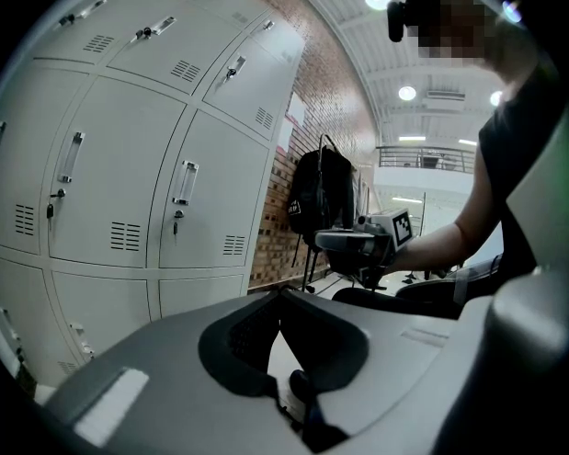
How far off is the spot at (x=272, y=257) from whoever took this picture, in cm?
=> 121.4 centimetres
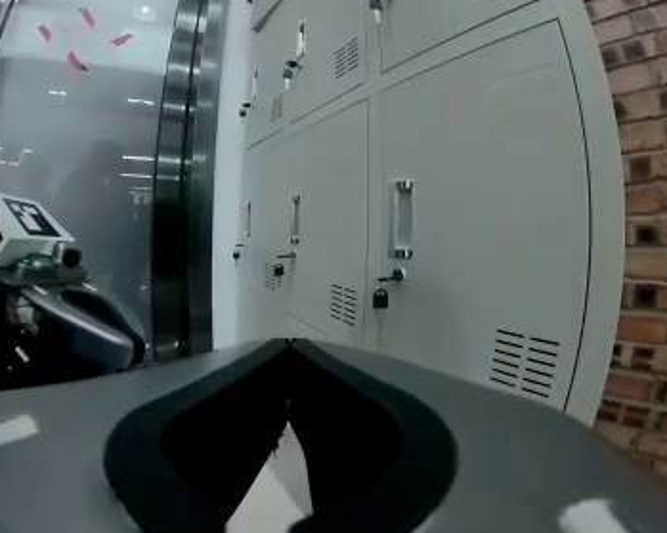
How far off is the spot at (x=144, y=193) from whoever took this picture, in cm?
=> 89.5 centimetres
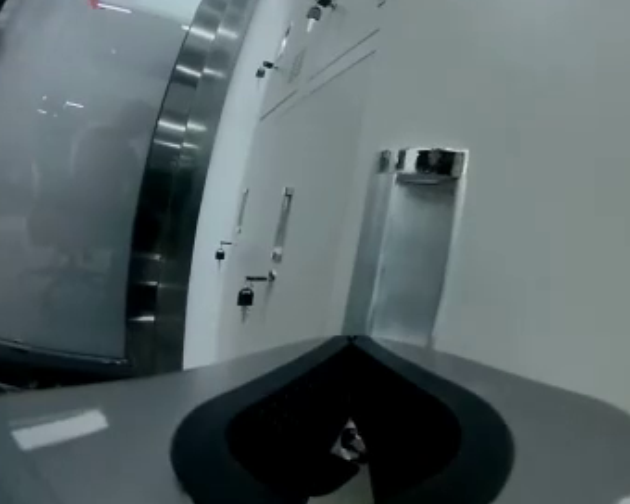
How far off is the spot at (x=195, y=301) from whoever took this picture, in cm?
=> 72.3 centimetres
